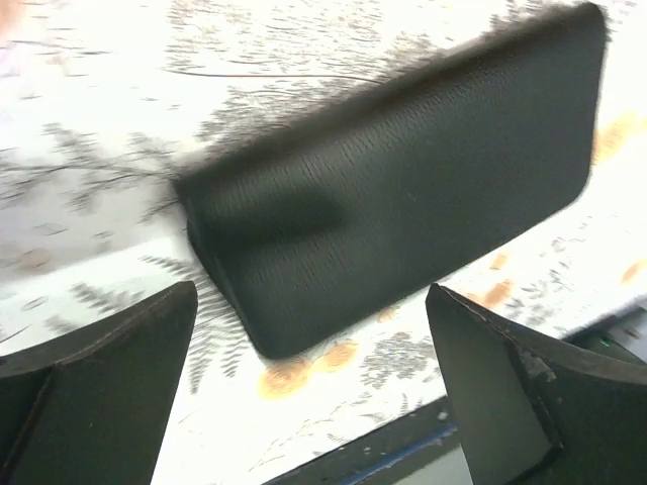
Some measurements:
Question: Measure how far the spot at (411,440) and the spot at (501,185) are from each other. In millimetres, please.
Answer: around 305 millimetres

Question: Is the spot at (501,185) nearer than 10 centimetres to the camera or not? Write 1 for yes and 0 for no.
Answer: 0

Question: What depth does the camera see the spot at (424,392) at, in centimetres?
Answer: around 35.3 centimetres

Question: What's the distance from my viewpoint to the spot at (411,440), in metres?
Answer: around 0.405 metres

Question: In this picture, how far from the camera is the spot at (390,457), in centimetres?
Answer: around 40.1 centimetres

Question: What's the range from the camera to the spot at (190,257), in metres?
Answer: around 0.182 metres

